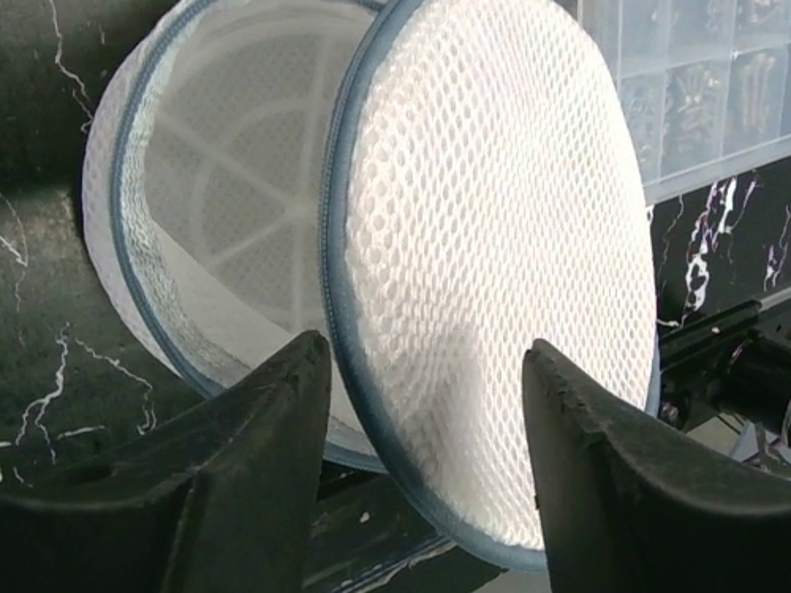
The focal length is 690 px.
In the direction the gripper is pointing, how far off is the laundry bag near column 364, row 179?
~0.015 meters
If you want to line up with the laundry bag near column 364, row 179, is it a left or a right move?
left
